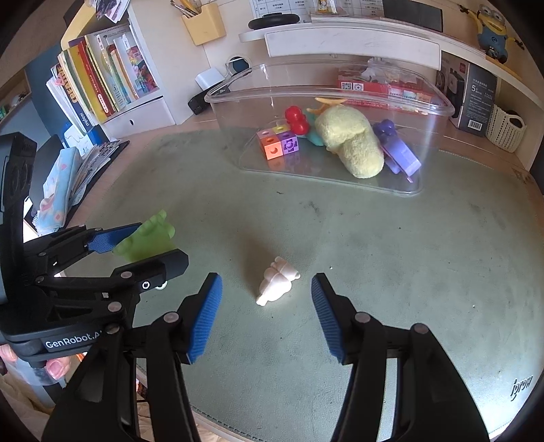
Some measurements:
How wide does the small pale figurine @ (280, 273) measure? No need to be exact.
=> 19 millimeters
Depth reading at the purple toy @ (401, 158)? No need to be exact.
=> 146 millimeters
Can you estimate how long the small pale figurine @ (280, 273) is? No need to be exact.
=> 36 millimeters
